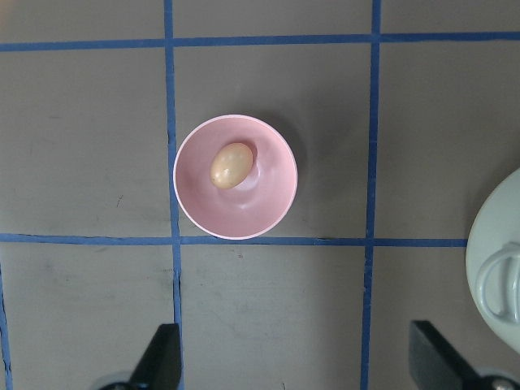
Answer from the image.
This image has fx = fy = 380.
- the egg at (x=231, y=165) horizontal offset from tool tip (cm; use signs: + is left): +5
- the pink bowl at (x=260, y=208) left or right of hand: left
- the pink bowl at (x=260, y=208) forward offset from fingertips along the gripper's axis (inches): 11
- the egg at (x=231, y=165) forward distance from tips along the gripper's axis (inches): 11
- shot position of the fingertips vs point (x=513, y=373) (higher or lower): higher
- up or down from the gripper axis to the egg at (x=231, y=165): up
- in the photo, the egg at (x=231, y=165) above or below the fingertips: above
